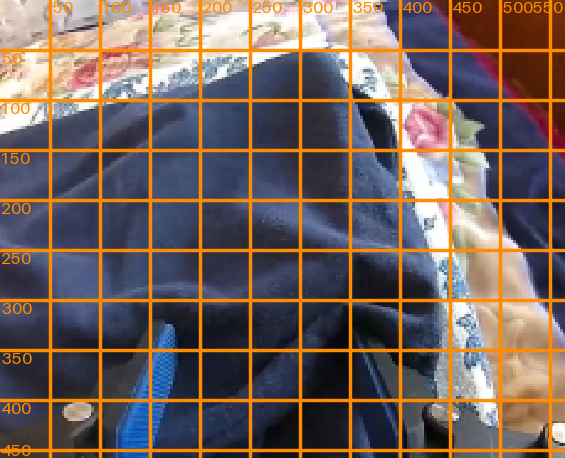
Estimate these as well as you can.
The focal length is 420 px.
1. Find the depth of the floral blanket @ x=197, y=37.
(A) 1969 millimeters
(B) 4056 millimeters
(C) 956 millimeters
C
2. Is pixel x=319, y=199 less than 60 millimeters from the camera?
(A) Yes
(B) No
B
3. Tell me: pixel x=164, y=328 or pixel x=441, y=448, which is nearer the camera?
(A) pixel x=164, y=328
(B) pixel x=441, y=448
B
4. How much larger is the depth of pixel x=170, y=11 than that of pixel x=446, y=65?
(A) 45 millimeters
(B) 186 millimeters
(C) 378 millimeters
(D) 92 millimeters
C
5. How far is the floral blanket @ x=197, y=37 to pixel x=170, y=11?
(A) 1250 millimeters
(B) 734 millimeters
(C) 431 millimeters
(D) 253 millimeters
D
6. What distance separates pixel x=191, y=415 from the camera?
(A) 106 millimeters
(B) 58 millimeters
A
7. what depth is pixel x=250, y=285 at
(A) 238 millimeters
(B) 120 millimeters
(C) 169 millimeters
B
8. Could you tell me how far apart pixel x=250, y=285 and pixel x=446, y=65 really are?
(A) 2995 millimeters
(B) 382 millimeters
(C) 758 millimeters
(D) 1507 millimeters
C
